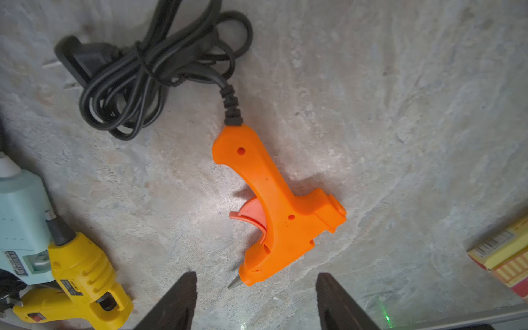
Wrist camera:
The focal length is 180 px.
How would you describe where the yellow-and-orange glue gun @ (290, 218) is, relative to the fingers, on all three gripper axes? Use a full sentence.
Relative to the gripper's fingertips, the yellow-and-orange glue gun @ (290, 218) is positioned 2.4 cm to the right, 0.3 cm up and 4.3 cm forward.
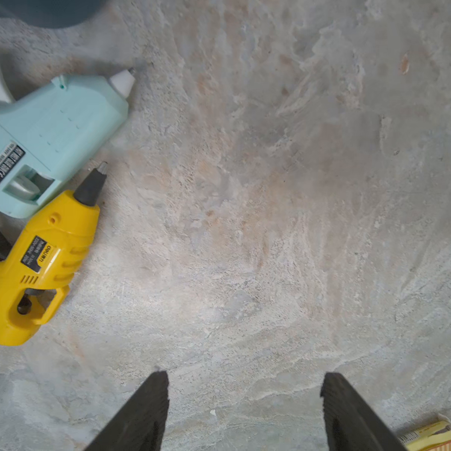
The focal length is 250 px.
How would you describe where the pale blue glue gun is, relative to the fingers, on all three gripper axes? Use a full sentence.
Relative to the gripper's fingertips, the pale blue glue gun is positioned 12.7 cm to the left, 6.9 cm up and 9.2 cm forward.
